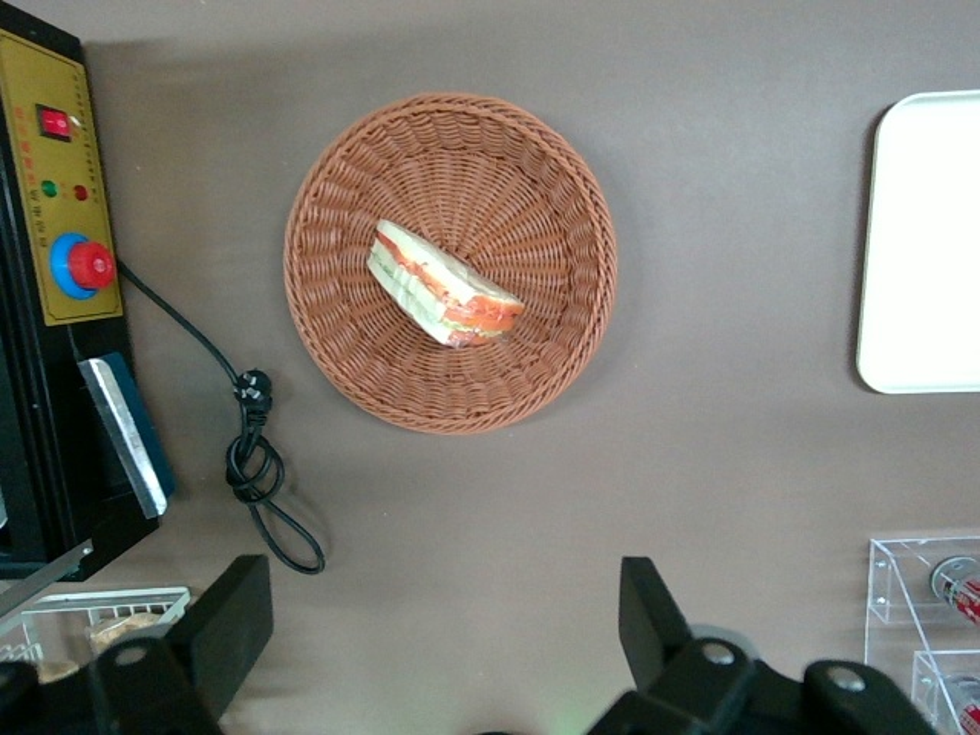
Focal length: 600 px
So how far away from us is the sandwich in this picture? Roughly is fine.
About 464 millimeters
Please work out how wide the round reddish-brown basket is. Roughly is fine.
About 291 millimeters
